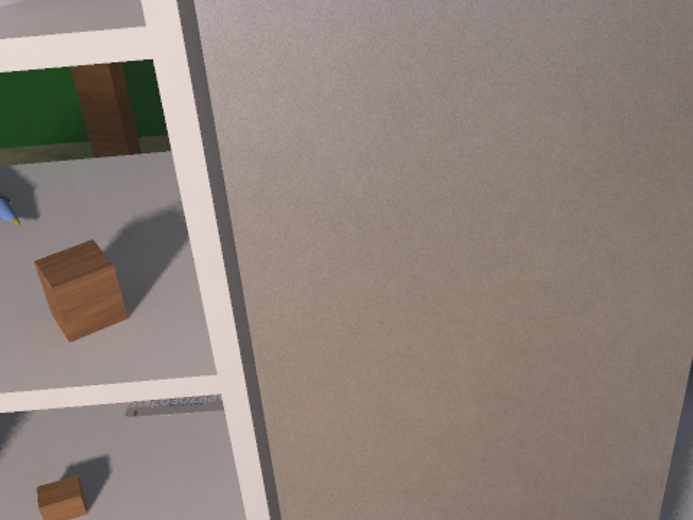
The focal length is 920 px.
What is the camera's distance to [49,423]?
2.287ft

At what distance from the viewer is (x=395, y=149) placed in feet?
0.92

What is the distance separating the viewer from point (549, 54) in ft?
0.87

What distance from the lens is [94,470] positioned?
25.81 inches

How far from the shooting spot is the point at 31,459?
66.8 cm

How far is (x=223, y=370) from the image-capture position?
45.8 cm

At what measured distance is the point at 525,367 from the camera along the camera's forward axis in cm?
33.4

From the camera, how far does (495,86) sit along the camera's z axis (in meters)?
0.27
